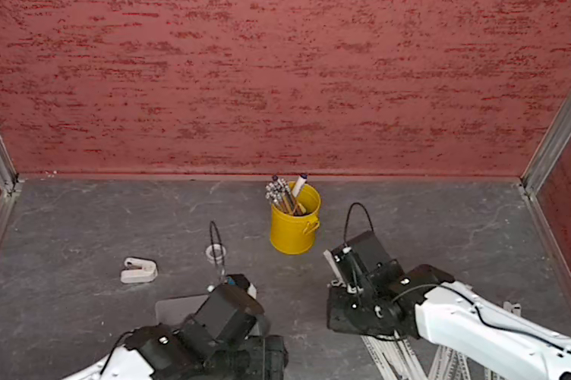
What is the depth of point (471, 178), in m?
1.27
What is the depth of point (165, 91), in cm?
108.9
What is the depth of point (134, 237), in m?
1.13
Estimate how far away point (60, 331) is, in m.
0.99
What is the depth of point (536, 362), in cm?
50.5
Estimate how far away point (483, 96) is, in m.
1.11
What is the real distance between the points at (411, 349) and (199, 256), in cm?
43.6
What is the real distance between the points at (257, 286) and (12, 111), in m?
0.62
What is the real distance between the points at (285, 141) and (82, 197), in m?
0.46
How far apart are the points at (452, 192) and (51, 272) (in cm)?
86.5
